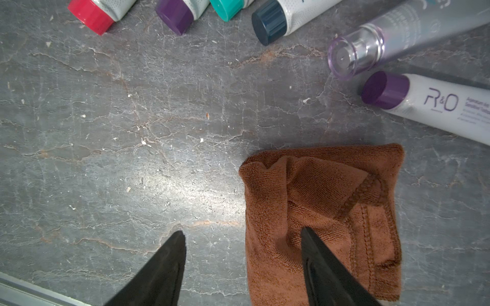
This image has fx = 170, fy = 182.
[request] Would turning the camera to the right make the brown cloth seen at (x=325, y=189) drift toward the edge of the frame?
A. no B. yes
[reply] A
[request] To approach the tube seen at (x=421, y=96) from its side facing toward the gripper, should you come in from the right or left, in the camera's view?
A. right B. left
[reply] B
[request] If the gripper slid straight sideways into the tube, which side of the tube, as the camera sees it, would not take the hit, left or right?
A. right B. left
[reply] A
